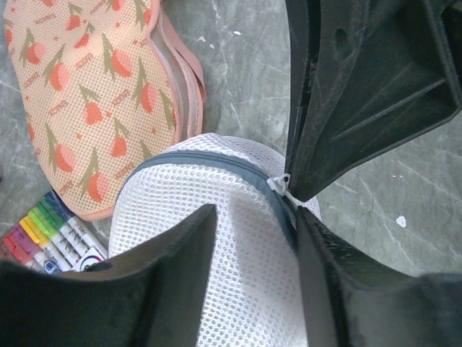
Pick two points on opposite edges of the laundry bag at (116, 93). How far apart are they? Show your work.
Real span ≈ 19.1 cm
Edges: (27, 116), (202, 72)
Apparent span = √((202 − 27)² + (116 − 72)²) = 180 px
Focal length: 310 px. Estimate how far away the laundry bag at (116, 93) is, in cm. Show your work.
Depth = focal length × real span / apparent span = 310 × 19.1 / 180 = 32.9 cm
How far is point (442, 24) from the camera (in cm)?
9.1
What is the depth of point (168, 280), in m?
0.079
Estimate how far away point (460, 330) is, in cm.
3.1
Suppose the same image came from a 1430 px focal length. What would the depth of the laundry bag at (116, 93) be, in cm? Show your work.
Depth = focal length × real span / apparent span = 1430 × 19.1 / 180 = 151.7 cm
